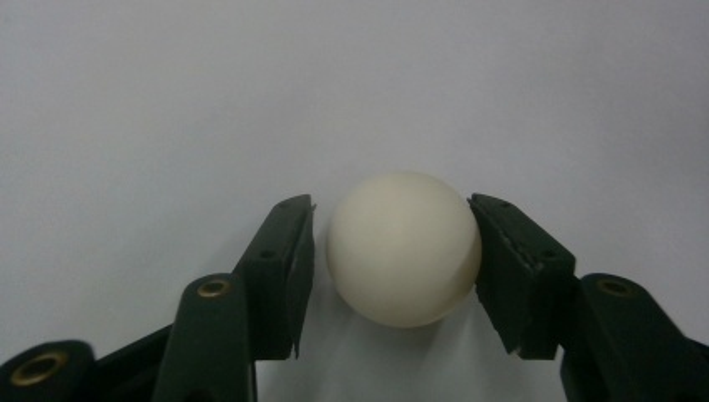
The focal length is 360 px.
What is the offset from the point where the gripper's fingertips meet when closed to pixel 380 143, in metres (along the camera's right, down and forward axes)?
(0.000, -0.030, 0.029)

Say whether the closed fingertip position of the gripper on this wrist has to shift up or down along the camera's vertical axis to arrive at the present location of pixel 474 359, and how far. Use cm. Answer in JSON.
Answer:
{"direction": "down", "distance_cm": 3.7}

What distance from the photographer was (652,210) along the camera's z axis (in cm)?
13.2

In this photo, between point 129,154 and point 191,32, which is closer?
point 129,154

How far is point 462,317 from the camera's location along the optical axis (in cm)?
10.8

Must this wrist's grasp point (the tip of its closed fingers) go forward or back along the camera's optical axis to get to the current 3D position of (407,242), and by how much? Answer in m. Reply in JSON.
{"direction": "back", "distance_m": 0.041}

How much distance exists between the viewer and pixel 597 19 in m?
0.197

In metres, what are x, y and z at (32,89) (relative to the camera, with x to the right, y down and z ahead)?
(-0.133, -0.046, 0.148)

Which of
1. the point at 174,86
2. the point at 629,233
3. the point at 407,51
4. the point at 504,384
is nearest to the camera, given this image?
the point at 504,384

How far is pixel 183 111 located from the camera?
0.479ft

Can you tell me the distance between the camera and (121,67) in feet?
0.518

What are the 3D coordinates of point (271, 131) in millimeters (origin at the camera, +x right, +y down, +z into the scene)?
(-33, -27, 143)

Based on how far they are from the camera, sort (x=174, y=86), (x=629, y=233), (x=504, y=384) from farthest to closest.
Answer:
(x=174, y=86) → (x=629, y=233) → (x=504, y=384)

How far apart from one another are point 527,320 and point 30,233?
5.70 inches

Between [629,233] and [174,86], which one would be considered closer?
[629,233]

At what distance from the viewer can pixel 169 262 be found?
113 mm

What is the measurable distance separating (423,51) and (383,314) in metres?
0.140

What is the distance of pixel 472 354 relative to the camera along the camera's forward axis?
103mm

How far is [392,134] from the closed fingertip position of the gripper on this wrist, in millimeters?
47

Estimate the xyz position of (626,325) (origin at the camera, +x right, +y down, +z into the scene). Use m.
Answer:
(0.042, 0.019, 0.055)

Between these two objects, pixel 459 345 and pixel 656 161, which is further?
pixel 656 161

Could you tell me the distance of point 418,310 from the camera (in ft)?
0.247

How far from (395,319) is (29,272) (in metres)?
0.112

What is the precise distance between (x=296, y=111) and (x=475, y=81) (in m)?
0.082

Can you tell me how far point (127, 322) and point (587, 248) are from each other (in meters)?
0.146

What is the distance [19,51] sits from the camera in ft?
0.525
